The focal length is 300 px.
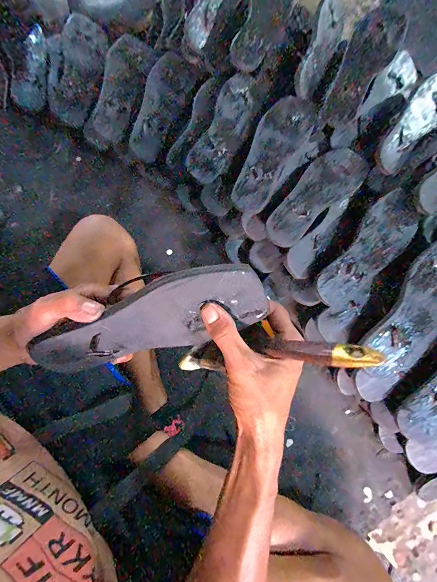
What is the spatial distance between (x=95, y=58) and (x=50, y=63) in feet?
0.359

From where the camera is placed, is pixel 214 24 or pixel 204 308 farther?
pixel 214 24

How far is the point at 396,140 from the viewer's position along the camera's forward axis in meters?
0.532

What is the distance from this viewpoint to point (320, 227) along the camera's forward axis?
0.523m

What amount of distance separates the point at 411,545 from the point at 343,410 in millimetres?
215

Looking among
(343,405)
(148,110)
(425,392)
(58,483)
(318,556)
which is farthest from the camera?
(148,110)

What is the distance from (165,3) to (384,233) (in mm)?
709

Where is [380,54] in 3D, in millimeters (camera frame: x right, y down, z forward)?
(303, -443, 558)

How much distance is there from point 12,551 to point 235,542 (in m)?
0.182

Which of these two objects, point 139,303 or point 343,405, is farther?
point 343,405

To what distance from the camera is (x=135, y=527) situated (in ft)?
1.150

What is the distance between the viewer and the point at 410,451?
47.2cm

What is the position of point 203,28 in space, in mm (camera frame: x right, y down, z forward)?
(-31, -538, 610)

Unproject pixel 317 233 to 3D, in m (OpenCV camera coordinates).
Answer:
(0.173, -0.101, 0.521)

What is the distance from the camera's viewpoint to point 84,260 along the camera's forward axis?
1.699 ft

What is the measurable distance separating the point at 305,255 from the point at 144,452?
0.397 metres

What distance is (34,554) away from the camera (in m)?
0.241

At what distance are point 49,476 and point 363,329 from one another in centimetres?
47.3

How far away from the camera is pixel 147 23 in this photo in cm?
70.2

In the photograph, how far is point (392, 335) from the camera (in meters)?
0.467

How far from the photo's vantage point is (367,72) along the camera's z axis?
0.563 meters

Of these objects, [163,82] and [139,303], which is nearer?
[139,303]

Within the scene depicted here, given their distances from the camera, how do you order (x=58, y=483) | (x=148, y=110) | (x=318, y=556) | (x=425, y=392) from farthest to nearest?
(x=148, y=110)
(x=425, y=392)
(x=318, y=556)
(x=58, y=483)
